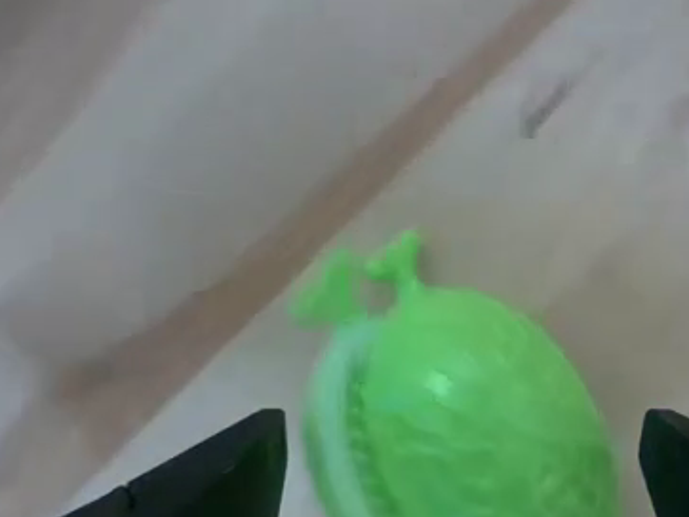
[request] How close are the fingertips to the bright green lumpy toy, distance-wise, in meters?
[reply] 0.009
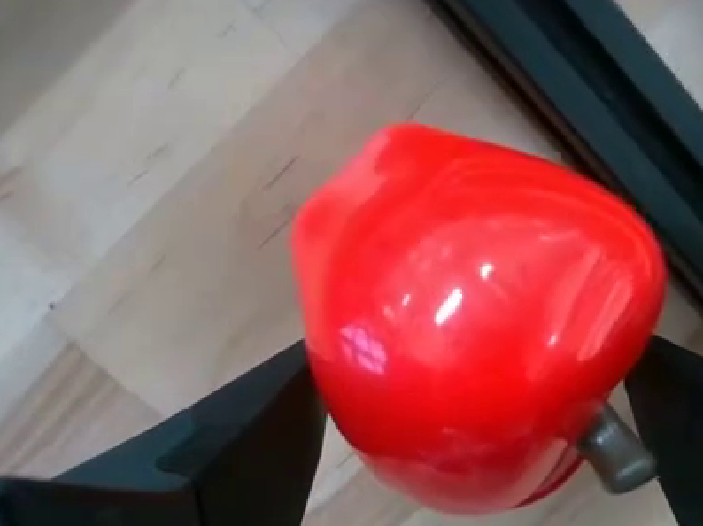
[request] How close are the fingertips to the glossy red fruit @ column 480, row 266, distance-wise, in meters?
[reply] 0.036
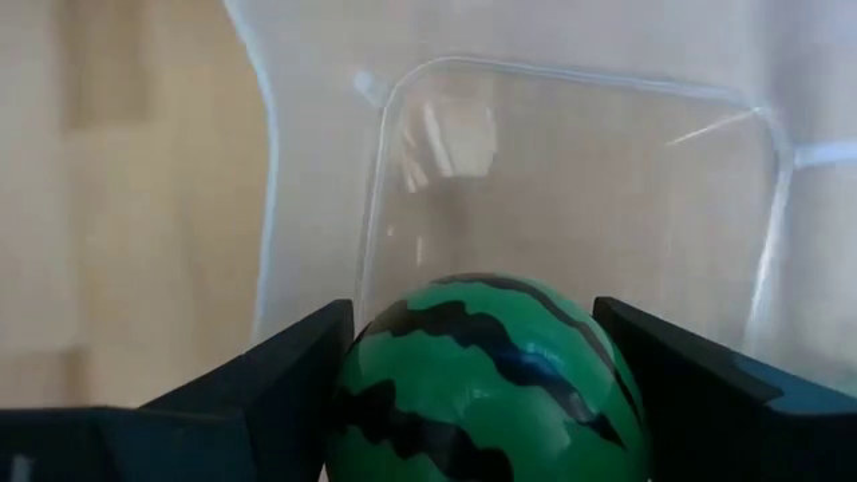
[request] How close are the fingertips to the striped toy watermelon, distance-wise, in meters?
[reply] 0.044
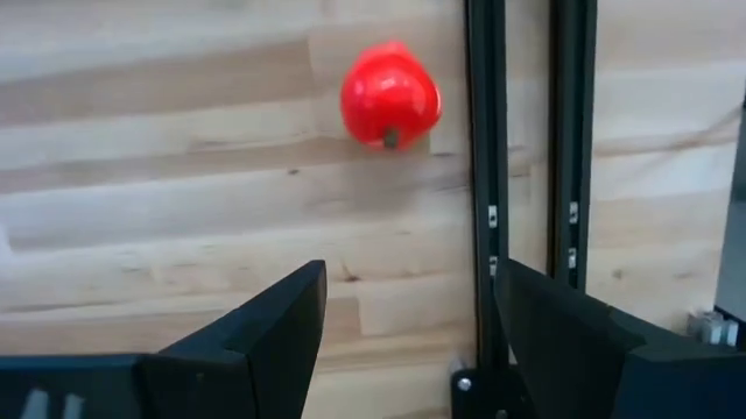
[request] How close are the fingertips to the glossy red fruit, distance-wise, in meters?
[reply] 0.127
